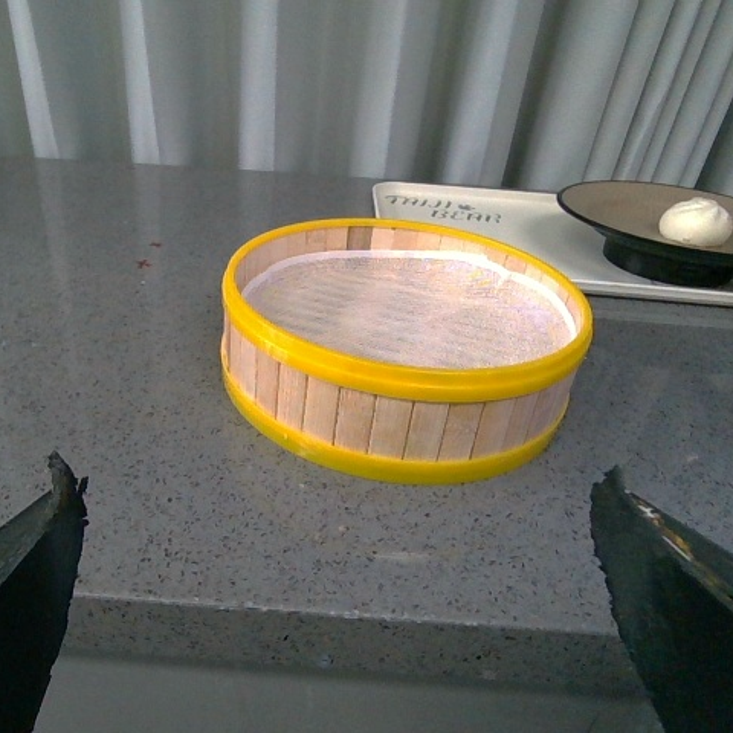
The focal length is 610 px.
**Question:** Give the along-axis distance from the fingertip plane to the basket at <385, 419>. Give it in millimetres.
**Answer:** about 166 millimetres

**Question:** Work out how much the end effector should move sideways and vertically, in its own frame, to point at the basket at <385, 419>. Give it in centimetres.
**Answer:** 4.4 centimetres right; 9.5 centimetres down

